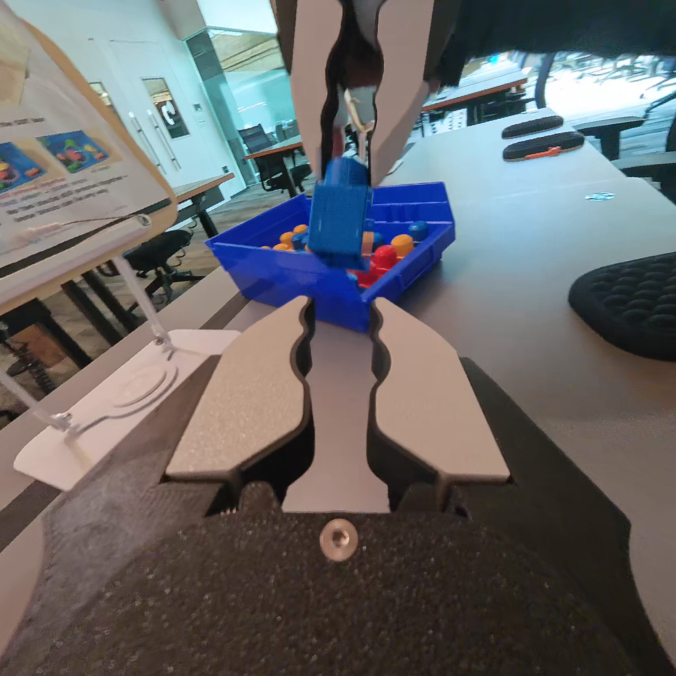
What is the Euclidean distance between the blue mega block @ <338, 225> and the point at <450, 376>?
11.5 cm
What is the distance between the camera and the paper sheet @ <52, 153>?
29.5 cm
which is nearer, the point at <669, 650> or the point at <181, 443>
the point at <181, 443>
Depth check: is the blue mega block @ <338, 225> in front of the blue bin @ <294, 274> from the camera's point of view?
yes
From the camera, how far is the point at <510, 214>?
50.1 cm
